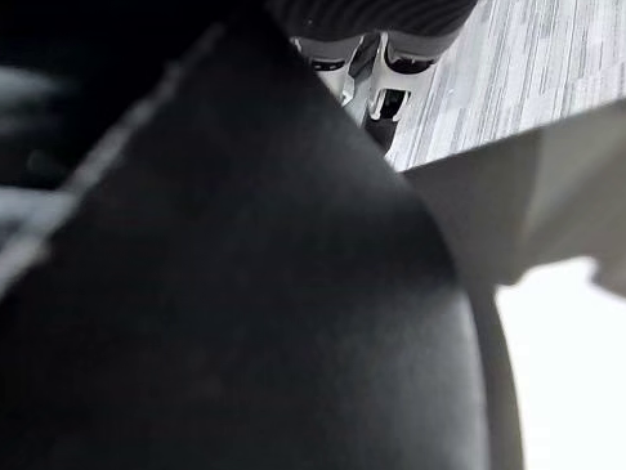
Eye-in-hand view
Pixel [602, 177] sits 0.080 m from the camera.
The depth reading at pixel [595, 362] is 0.073 m.
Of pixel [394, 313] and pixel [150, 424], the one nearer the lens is pixel [150, 424].
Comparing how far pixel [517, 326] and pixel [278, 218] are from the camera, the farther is pixel [517, 326].
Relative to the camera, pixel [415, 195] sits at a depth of 0.083 m.
